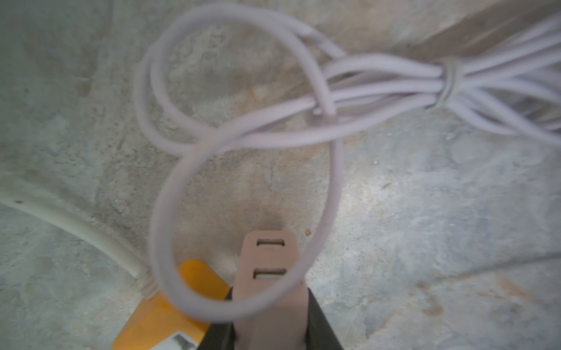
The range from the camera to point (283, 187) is 0.09 meters.
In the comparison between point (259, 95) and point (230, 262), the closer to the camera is point (259, 95).
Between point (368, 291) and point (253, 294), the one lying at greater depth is point (368, 291).
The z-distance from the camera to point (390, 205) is 0.10 meters.
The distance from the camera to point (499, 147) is 0.09 meters.
